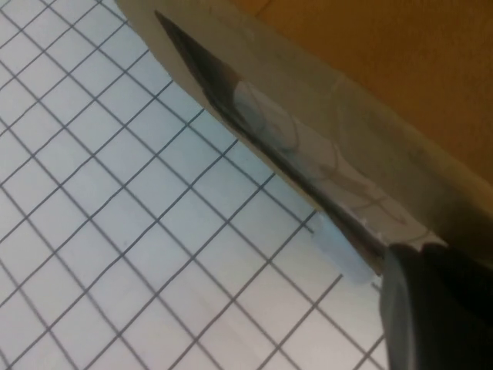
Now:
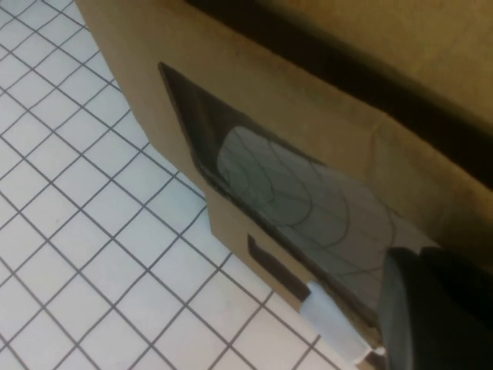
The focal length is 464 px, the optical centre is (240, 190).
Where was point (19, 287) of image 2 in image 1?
[134, 140]
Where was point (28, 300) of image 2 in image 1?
[143, 151]
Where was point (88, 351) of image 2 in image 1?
[205, 194]
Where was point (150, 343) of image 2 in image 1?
[262, 188]
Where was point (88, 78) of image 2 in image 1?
out of view
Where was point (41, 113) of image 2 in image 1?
out of view
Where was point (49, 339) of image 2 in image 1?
[167, 184]
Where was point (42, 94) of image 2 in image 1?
out of view
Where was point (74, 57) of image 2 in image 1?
out of view
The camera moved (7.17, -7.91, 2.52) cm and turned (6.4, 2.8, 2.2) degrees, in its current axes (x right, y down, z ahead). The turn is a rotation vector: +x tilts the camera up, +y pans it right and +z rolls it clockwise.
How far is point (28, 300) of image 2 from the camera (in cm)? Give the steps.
Match in image 1: (143, 151)
Lens distortion: small
Without the rotation = (143, 151) rotated by (-6.4, -2.8, -2.2) degrees = (119, 207)
Shift in y = 207 - 300 = -93 px
Pixels from centre = 207 - 190 = 17 px
Depth = (focal length × move down - pixels from centre × move ahead) / shift = (464 × (-7.91) - 17 × 2.52) / (-93) = (-3670.24 - 42.84) / (-93) = -3713.08 / (-93) = 39.9 cm
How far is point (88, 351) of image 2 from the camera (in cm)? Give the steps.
Match in image 1: (205, 194)
Lens distortion: small
Without the rotation = (205, 194) rotated by (-6.4, -2.8, -2.2) degrees = (183, 248)
Shift in y = 248 - 351 = -103 px
Pixels from centre = 248 - 190 = 58 px
Depth = (focal length × move down - pixels from centre × move ahead) / shift = (464 × (-7.91) - 58 × 2.52) / (-103) = (-3670.24 - 146.16) / (-103) = -3816.4 / (-103) = 37.1 cm
